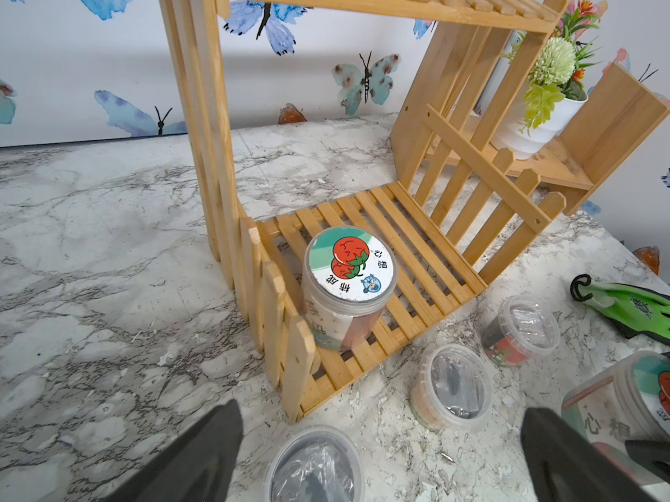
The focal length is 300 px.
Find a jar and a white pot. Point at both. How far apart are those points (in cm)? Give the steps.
Jar: pixel (350, 269), depth ≈ 26.0 cm
White pot: pixel (519, 139), depth ≈ 48.9 cm
Offset across the image ≈ 30.8 cm
Depth offset = 48.9 - 26.0 = 22.9 cm
Straight-line distance = sqrt(offset across the image^2 + depth offset^2) = sqrt(30.8^2 + 22.9^2) = 38.4 cm
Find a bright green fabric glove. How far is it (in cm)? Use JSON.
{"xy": [639, 310], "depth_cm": 49.0}
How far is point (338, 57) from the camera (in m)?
0.532
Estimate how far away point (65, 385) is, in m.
0.245
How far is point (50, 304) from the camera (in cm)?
27.4
